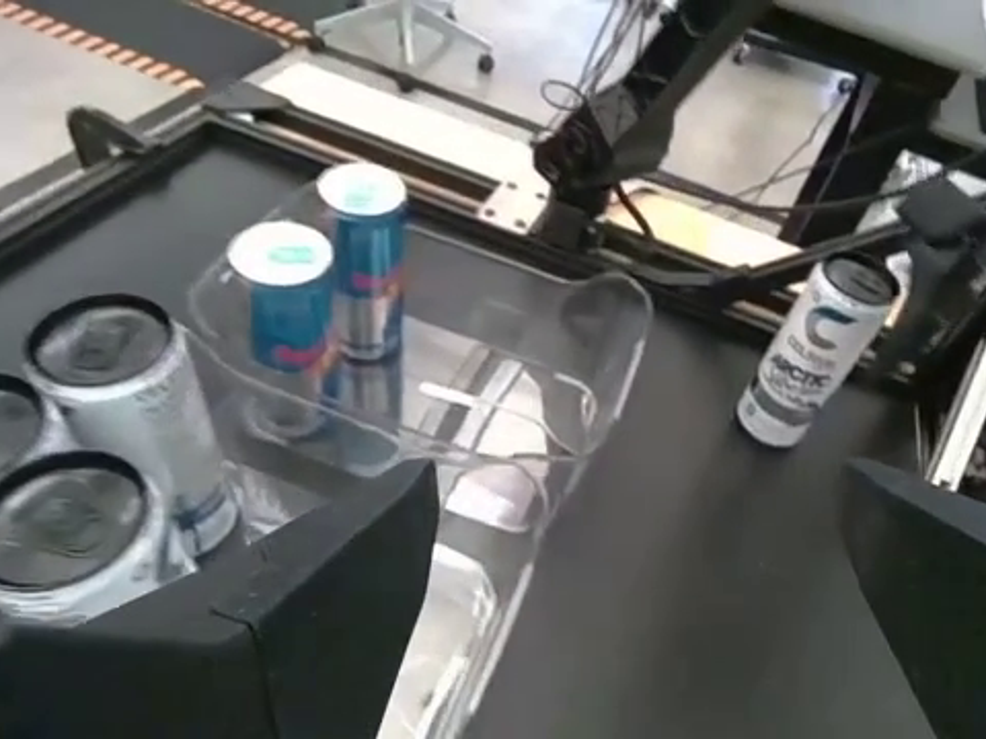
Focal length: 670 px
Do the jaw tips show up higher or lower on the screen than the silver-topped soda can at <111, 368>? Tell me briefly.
In the 2D image, the jaw tips appear lower than the silver-topped soda can at <111, 368>.
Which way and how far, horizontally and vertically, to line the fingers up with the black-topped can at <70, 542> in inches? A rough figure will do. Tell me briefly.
The offset is 7 inches to the left and 3 inches down.
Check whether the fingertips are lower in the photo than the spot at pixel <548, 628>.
No.
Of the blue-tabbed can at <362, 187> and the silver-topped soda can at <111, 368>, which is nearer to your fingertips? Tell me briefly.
That's the silver-topped soda can.
